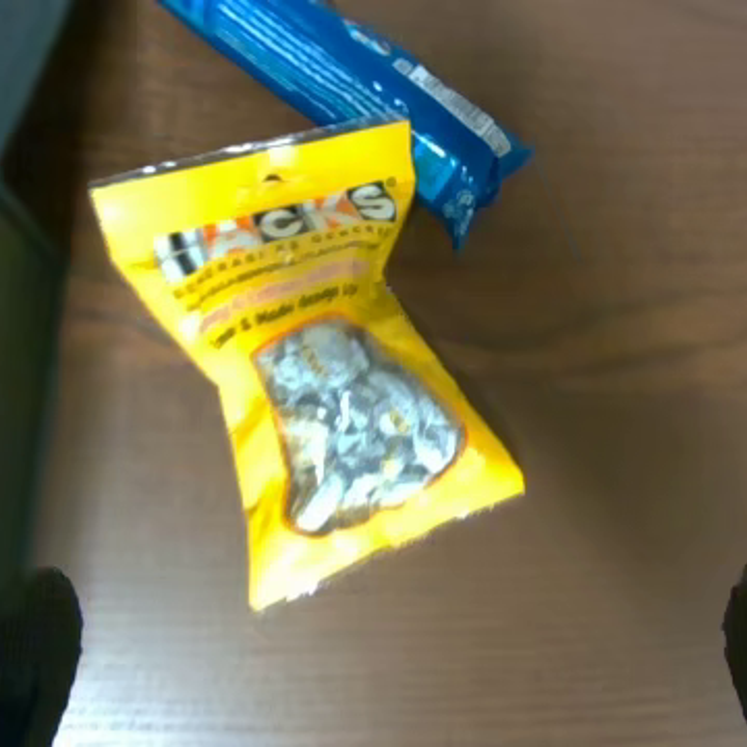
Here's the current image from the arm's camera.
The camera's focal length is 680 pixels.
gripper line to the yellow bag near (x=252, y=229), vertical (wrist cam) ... Up by 0.7 inches
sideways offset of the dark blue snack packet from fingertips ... Left by 1.1 inches
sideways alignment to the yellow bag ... Left by 2.0 inches
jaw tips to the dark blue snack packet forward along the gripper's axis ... 8.0 inches
